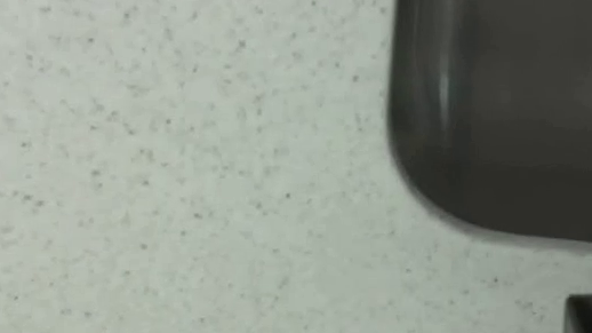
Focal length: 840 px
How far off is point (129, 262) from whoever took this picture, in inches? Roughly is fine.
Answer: Approximately 12 in
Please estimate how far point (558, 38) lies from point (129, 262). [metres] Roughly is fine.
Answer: Approximately 0.23 m
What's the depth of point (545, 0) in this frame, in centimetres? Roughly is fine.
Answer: Approximately 39 cm
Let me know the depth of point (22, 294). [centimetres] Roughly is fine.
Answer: Approximately 33 cm
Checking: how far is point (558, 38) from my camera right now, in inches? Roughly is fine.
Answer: Approximately 16 in
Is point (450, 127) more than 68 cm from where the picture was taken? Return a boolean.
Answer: False
